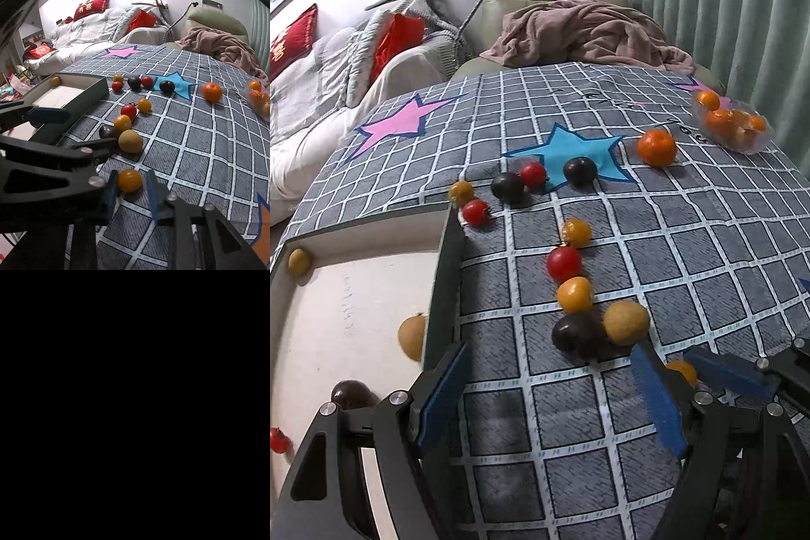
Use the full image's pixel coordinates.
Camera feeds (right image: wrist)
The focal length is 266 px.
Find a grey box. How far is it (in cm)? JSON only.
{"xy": [444, 281], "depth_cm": 14.8}
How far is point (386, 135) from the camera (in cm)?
31.9
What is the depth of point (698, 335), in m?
0.147
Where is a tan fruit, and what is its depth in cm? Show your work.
Location: (626, 323)
Endpoints: (626, 300), (626, 345)
Apparent span = 345 − 300 = 45 px
True span ≈ 2.4 cm
Depth = focal length × true span ÷ apparent span = 266 × 2.4 ÷ 45 = 14.2 cm
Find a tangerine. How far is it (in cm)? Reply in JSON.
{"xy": [656, 147], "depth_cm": 21.3}
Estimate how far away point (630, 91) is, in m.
0.354
